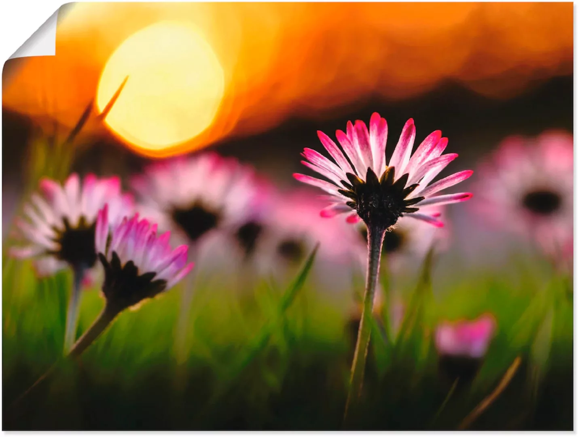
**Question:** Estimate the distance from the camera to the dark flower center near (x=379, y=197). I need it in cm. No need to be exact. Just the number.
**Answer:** 10

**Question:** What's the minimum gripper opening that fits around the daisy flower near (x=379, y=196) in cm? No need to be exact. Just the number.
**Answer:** 2

